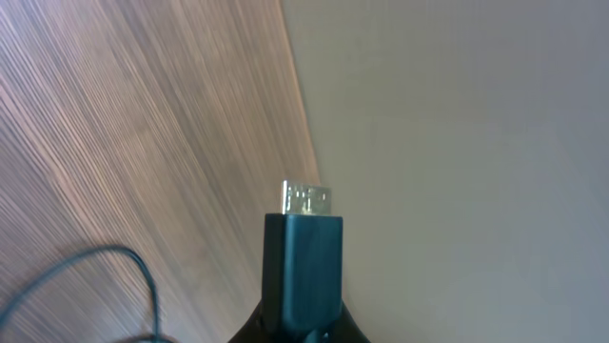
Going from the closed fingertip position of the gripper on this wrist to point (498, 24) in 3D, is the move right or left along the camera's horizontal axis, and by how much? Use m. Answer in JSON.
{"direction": "right", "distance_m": 0.225}

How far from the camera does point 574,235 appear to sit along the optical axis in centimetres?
42.5

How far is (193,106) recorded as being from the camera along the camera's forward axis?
36.2cm

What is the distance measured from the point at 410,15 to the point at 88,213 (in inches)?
16.86

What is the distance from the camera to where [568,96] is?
0.352 metres

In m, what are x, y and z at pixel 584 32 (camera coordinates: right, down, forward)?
(0.292, -0.146, 0.319)

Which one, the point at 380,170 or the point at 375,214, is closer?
the point at 380,170

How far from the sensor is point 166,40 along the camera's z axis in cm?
32.7

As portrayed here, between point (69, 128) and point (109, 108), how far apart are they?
0.038 metres

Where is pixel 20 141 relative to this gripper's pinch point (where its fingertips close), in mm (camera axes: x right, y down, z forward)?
(-219, -58, 140)

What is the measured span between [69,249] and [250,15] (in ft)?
1.154

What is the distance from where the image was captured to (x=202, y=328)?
15.64 inches

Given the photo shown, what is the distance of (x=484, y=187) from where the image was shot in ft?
1.502

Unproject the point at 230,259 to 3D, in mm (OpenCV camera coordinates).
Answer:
(-103, 121, 430)

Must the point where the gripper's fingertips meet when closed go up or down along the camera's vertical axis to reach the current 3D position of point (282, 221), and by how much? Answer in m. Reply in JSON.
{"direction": "up", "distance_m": 0.021}

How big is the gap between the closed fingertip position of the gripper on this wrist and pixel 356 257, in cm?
62.8

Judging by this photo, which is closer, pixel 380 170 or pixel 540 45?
pixel 540 45

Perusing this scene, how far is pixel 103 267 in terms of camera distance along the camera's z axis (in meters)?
0.292

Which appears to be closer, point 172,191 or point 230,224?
point 172,191

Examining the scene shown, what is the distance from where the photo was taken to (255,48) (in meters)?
0.439

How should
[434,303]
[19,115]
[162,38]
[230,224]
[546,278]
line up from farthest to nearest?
[434,303] → [546,278] → [230,224] → [162,38] → [19,115]

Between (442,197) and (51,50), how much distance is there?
52.0cm

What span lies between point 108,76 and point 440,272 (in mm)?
602

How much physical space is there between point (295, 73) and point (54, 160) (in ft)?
1.201

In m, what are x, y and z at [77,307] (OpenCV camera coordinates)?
(-0.206, 0.122, 0.276)

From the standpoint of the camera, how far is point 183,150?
1.166 ft

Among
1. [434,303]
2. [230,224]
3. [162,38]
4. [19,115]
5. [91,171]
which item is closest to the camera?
[19,115]
